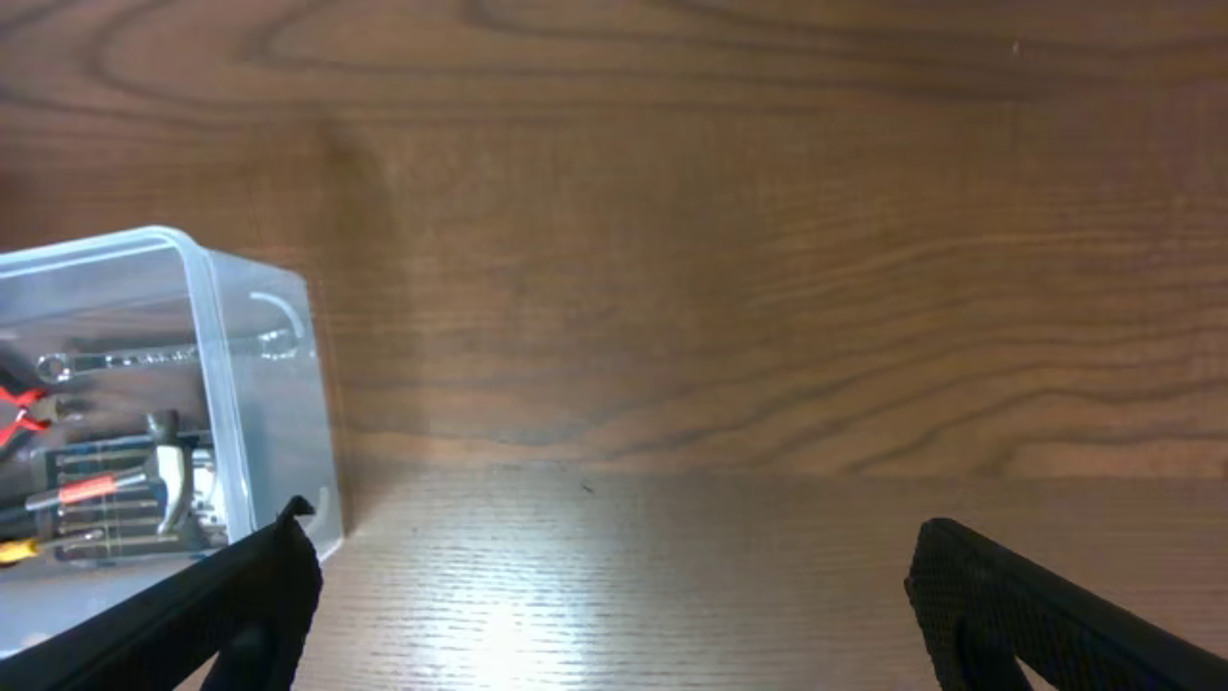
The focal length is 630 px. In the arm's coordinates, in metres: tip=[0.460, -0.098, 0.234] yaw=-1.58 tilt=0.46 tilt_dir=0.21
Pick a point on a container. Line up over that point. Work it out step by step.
Container: at (121, 290)
Spot straight below the gripper: (659, 417)
Error right in the image: about -0.324 m
Error up in the image: about 0.072 m
Image right, in the arm's axes = (cos(yaw), sin(yaw)) = (cos(-1.58), sin(-1.58)) = (-0.009, -1.000)
Image up, in the arm's axes = (-sin(yaw), cos(yaw)) = (1.000, -0.009)
Move = error right * image right + error up * image up = -0.324 * (-0.009, -1.000) + 0.072 * (1.000, -0.009) = (0.075, 0.323) m
New position = tip + move = (0.460, -0.098) + (0.075, 0.323) = (0.535, 0.225) m
Length of the move = sqrt(0.075^2 + 0.323^2) = 0.332 m
Already lined up (within 0.02 m)? 0.332 >= 0.02, so no
